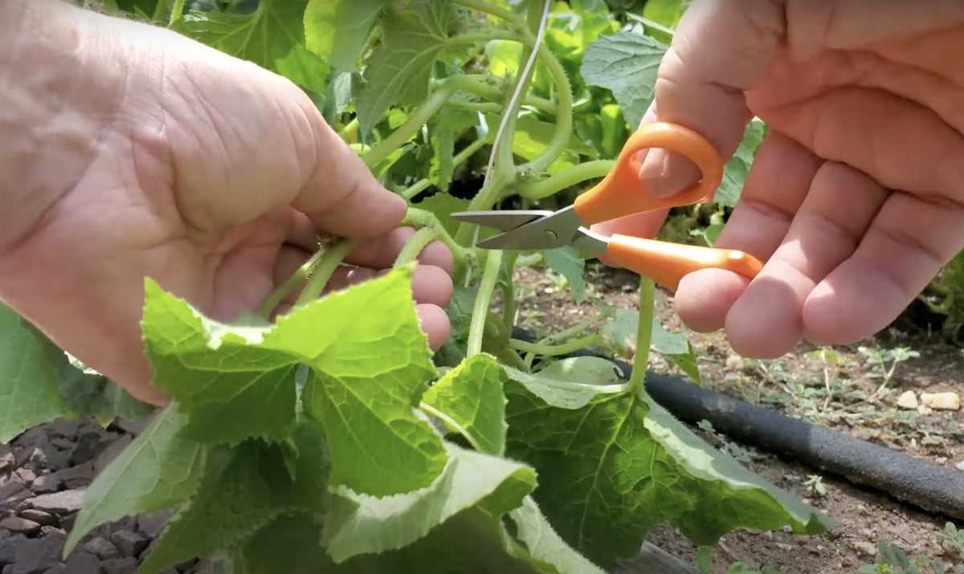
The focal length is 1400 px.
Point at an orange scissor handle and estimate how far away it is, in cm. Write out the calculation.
Pixel: (676, 259)
Endpoints: (606, 254), (762, 265)
Apparent span = sqrt((762 - 606)^2 + (265 - 254)^2) = 156 px
Actual span ≈ 6.2 cm
Depth = focal length * actual span / apparent span = 1400 * 6.2 / 156 = 55.6 cm
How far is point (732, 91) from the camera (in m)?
0.555
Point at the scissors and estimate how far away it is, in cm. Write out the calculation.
Pixel: (625, 203)
Endpoints: (454, 217), (712, 197)
Apparent span = sqrt((712 - 454)^2 + (217 - 197)^2) = 259 px
Actual span ≈ 10.6 cm
Depth = focal length * actual span / apparent span = 1400 * 10.6 / 259 = 57.3 cm
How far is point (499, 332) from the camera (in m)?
0.675
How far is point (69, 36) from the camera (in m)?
0.536
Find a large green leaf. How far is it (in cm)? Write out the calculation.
Pixel: (636, 475)
Endpoints: (509, 437), (824, 530)
Apparent span = sqrt((824 - 509)^2 + (530 - 437)^2) = 328 px
Actual span ≈ 13.5 cm
Depth = focal length * actual span / apparent span = 1400 * 13.5 / 328 = 57.6 cm
